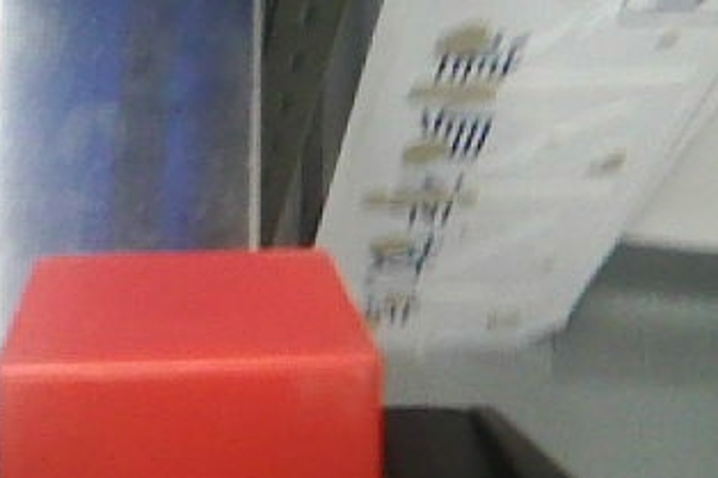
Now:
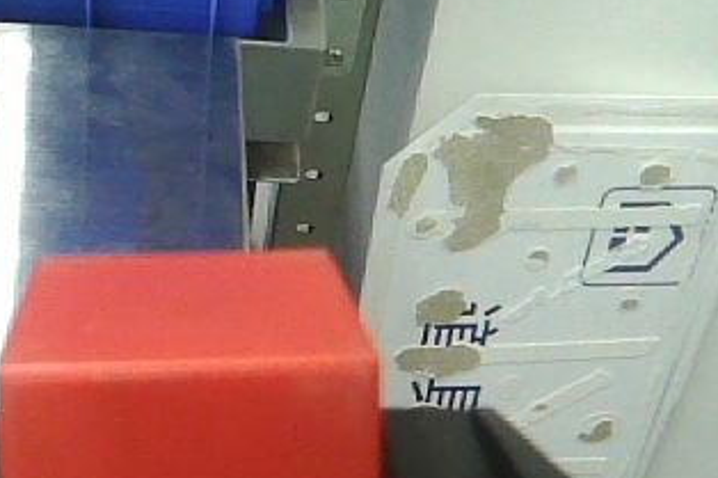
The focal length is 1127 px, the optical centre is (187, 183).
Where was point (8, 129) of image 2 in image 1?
out of view
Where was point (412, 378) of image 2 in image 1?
[422, 109]
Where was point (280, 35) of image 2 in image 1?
out of view
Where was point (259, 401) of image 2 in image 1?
moved
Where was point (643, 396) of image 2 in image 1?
[664, 127]
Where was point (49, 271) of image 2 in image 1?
moved
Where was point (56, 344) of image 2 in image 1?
moved
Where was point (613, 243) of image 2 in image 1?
out of view
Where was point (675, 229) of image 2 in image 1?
out of view
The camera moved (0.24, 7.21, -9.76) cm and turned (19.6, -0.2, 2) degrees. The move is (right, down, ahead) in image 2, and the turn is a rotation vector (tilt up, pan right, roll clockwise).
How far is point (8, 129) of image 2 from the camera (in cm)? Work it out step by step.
In image 1: out of view, so can't triangulate
Depth ≈ 50.1 cm
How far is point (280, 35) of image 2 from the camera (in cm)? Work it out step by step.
In image 1: out of view, so can't triangulate
Depth ≈ 60.5 cm
